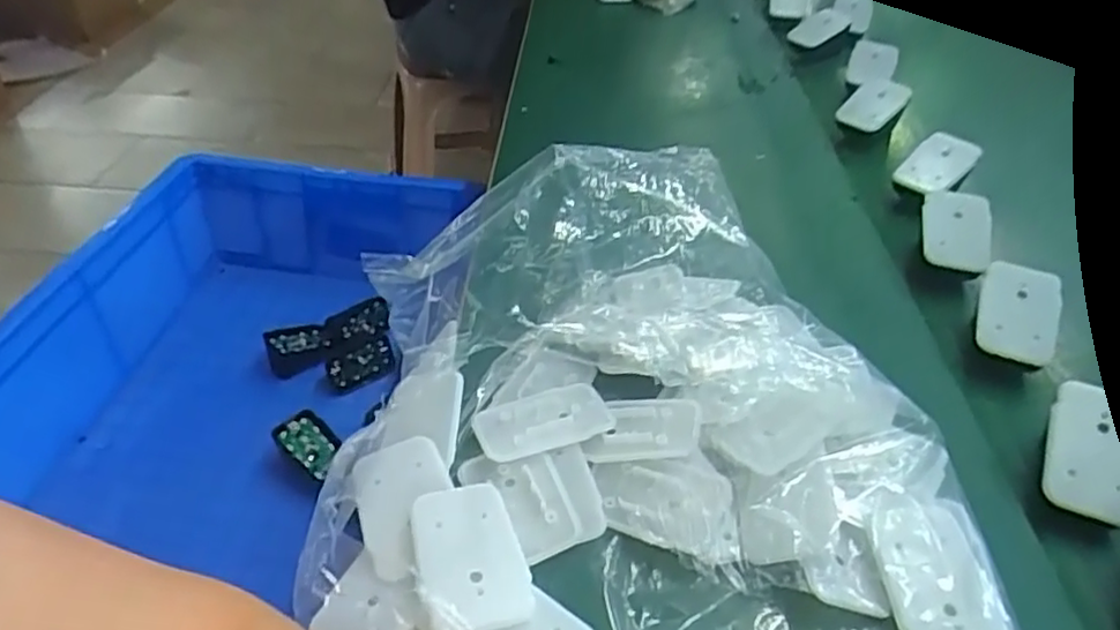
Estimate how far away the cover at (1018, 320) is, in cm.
44.7
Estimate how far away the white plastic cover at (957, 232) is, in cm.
50.9
